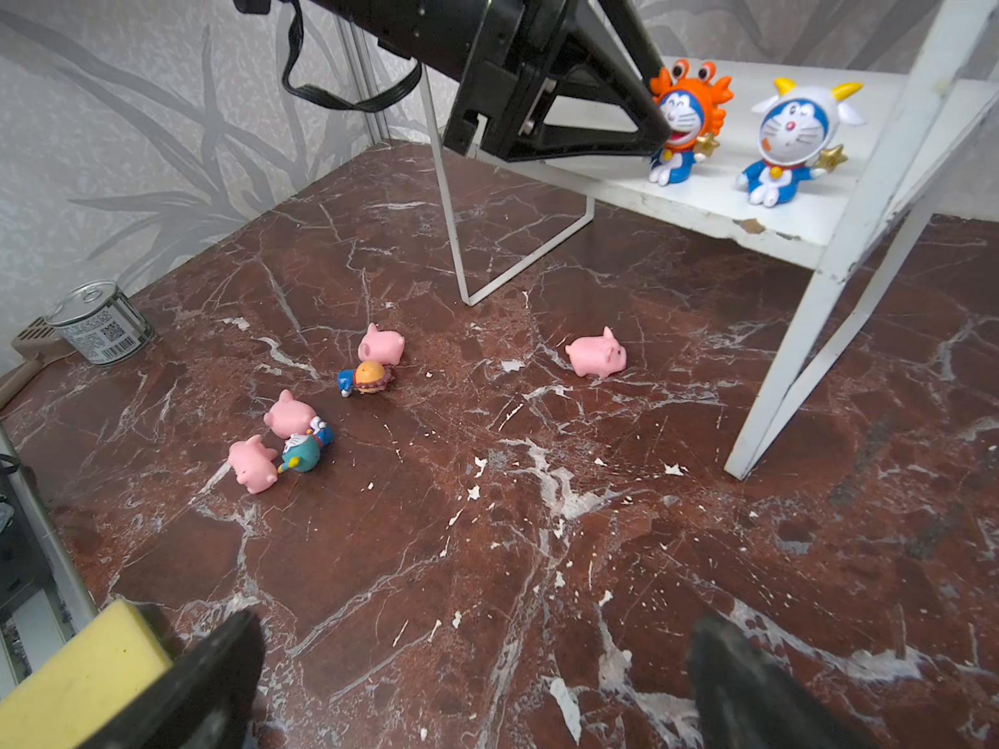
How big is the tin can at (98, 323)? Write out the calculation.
True size ≈ 9.5 cm
Edges: (72, 291), (126, 357)
Size in pixels = √((126 − 72)² + (357 − 291)²) = 85 px
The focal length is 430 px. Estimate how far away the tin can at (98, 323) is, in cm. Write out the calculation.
Depth = focal length × true size / size in pixels = 430 × 9.5 / 85 = 48.1 cm
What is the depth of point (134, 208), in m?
0.629
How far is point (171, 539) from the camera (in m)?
0.340
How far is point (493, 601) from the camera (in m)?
0.270
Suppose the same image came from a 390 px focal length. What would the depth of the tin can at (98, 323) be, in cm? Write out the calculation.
Depth = focal length × true size / size in pixels = 390 × 9.5 / 85 = 43.6 cm
